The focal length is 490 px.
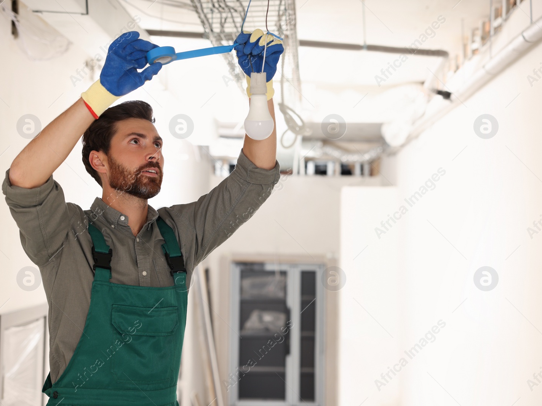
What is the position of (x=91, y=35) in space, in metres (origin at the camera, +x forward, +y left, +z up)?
(2.01, 0.75, 0.70)

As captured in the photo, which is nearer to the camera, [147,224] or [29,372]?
[147,224]

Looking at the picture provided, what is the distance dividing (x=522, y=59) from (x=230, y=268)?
4.08 metres

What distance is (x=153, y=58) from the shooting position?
1.12m

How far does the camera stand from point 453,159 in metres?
3.17

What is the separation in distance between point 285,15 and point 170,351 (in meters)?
1.57

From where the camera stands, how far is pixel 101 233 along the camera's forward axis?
1.21 metres

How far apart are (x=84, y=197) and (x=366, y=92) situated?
9.11ft

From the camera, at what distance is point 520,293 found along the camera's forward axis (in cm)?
219

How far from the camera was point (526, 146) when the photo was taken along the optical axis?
7.04ft

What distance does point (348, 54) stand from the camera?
11.4 feet

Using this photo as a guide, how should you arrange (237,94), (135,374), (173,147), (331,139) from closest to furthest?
1. (135,374)
2. (173,147)
3. (237,94)
4. (331,139)

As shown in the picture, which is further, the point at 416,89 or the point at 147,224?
the point at 416,89

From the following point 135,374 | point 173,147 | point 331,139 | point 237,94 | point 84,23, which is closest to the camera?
point 135,374

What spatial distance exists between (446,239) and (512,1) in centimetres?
152

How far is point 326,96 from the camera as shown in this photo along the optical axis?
422 centimetres

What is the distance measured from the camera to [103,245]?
1190 millimetres

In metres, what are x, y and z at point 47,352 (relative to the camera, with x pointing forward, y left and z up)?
(2.17, 1.01, -0.68)

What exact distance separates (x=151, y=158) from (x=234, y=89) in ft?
9.60

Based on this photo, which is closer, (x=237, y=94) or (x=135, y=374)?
(x=135, y=374)

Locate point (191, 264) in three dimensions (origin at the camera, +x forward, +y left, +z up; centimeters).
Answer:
(136, 22, -17)

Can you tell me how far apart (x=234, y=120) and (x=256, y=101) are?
151 inches

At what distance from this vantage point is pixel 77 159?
2.37 metres
